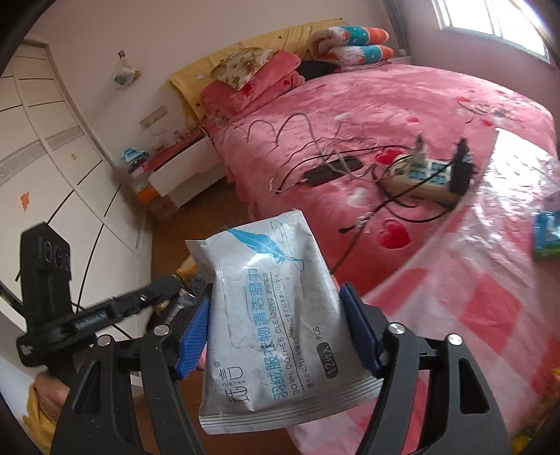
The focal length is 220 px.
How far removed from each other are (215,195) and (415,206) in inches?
58.44

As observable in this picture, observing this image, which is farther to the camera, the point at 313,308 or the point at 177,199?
the point at 177,199

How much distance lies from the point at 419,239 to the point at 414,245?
0.015 metres

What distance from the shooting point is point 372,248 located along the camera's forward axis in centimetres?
29.1

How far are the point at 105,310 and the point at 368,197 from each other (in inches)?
15.85

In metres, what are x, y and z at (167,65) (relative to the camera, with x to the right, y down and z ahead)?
(-0.931, -1.347, 1.175)

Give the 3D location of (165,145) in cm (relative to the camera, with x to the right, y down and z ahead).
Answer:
(-101.8, -75.1, 157.3)

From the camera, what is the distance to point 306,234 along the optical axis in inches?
5.52

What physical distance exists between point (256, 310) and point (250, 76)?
4.639 ft

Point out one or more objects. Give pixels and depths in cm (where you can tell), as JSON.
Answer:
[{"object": "power strip", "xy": [427, 179], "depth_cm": 31.9}, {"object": "blue-green packet", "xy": [546, 238]}, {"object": "red checked cloth", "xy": [490, 298]}]

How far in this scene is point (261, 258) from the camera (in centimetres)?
12.1

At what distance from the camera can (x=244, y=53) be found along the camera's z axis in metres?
1.048

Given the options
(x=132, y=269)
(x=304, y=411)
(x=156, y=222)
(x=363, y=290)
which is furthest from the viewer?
(x=156, y=222)

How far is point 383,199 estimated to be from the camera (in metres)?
0.353

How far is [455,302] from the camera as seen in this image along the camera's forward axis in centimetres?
12.7

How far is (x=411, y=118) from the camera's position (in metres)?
0.534

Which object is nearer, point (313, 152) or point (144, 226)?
point (313, 152)

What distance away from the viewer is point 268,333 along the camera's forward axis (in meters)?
0.096
